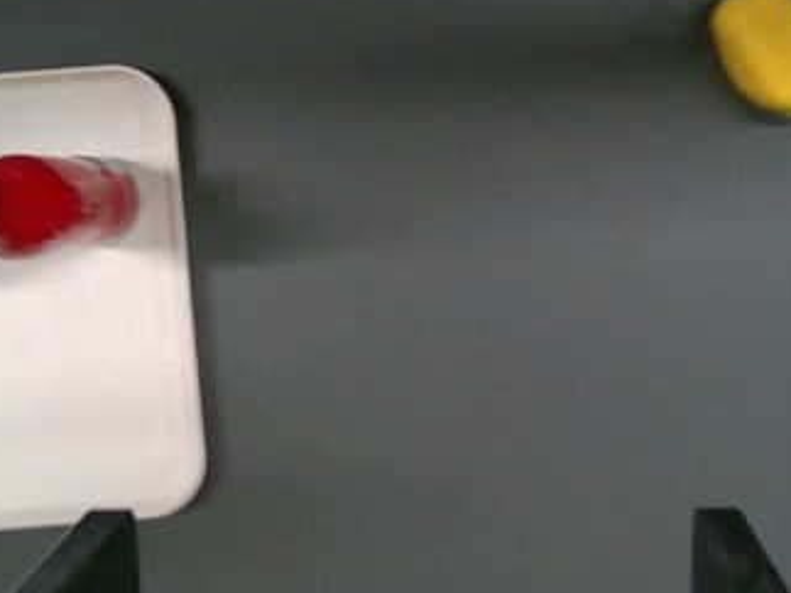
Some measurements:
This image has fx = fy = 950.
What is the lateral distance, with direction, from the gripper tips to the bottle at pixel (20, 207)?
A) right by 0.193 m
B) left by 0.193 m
B
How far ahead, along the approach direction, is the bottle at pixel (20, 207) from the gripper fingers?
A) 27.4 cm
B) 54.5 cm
A
